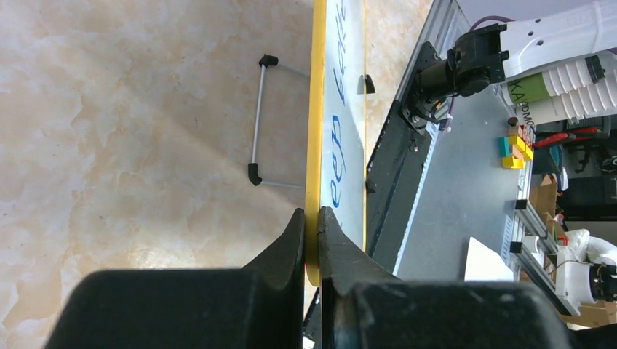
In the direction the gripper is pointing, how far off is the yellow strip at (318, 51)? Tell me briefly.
Roughly 6.5 centimeters.
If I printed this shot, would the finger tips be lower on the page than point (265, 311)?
No.
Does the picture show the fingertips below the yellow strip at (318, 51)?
Yes.
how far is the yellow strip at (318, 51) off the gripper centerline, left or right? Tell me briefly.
Approximately 0.2 centimeters to the right.
